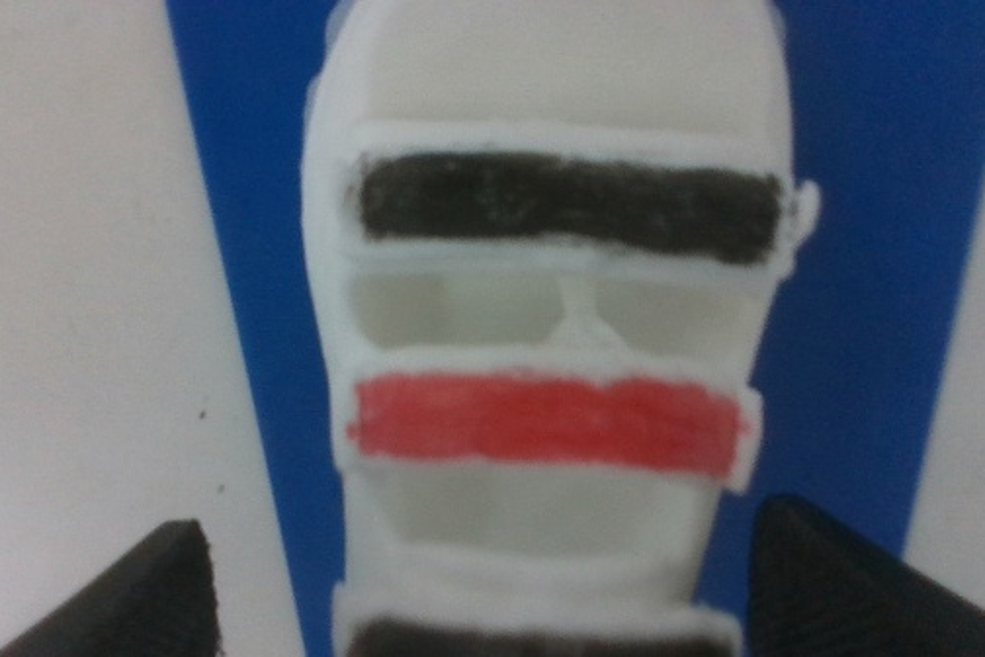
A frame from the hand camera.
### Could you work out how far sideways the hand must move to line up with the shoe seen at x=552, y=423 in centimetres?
It's 0.3 cm right.

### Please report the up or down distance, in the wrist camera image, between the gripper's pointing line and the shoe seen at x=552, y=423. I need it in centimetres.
That's 3.4 cm up, gripper frame.

